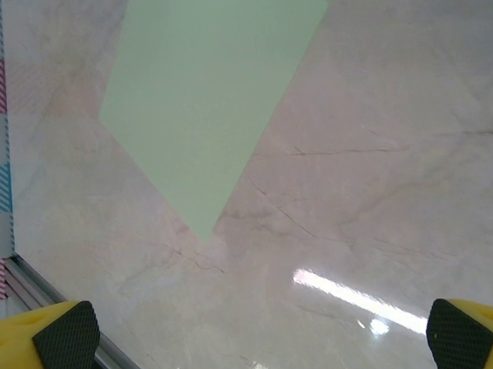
(1) Operator question: is the sheet @ (204,92) to the gripper's left in this view?
(A) No
(B) Yes
Solution: B
(2) wrist view, how much up or down to line the jaws with the sheet @ (204,92)?
(A) 0.9 inches down
(B) 0.9 inches up
Solution: B
(3) The sheet @ (204,92) — how far ahead of the fingertips along the approach axis?
(A) 21.7 inches
(B) 12.8 inches
(C) 4.5 inches
(D) 7.6 inches
Solution: D
